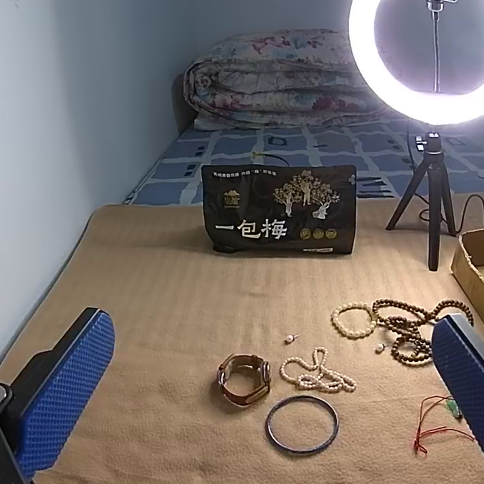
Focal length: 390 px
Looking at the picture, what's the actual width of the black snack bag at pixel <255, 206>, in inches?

Roughly 5.1 in.

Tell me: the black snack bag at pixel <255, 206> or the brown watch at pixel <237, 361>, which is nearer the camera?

The closer one is the brown watch.

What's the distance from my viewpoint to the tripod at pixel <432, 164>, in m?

Around 0.549 m.

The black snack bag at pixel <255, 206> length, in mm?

About 235 mm, I think.

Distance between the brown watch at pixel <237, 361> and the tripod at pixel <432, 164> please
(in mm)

It comes to 396 mm.

